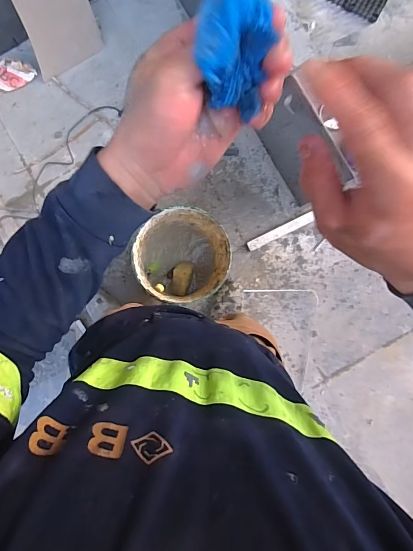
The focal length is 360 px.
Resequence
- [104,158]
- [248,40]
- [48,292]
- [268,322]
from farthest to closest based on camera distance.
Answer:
[268,322], [48,292], [104,158], [248,40]

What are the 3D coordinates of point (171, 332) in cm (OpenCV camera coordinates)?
(-4.5, 6.5, 41.2)

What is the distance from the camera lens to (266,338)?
67.8 centimetres

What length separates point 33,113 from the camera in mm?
1296

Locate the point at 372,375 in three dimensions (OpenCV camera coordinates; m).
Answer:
(0.629, 0.391, 1.542)

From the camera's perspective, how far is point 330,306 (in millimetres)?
1476

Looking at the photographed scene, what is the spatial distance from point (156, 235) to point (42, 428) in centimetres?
101.0

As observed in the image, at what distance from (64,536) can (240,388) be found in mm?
191

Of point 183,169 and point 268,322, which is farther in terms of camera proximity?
point 268,322

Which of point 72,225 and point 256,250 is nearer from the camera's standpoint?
point 72,225

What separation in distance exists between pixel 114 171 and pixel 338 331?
4.636 ft

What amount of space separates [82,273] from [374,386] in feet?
5.023

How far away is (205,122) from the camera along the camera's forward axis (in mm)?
247

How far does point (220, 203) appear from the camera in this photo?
139.9 cm

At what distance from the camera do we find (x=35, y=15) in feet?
3.563

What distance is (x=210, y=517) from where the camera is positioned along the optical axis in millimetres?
206

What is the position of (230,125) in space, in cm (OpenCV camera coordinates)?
(1.4, -10.8, 25.8)

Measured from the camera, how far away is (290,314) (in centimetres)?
144.0

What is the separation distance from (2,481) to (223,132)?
0.261 meters

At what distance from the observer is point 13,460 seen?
0.205 meters

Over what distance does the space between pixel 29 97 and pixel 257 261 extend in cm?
107.9

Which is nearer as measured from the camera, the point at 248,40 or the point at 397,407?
the point at 248,40

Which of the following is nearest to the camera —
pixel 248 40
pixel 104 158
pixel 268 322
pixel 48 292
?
pixel 248 40
